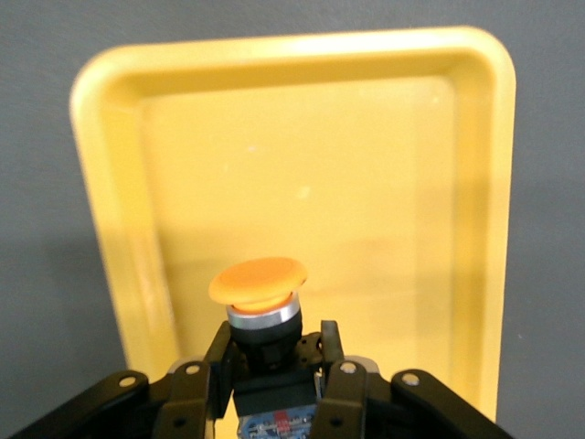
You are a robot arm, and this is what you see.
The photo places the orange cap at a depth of thirteen centimetres.
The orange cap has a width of four centimetres.
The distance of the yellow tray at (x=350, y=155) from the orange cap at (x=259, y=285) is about fifteen centimetres.
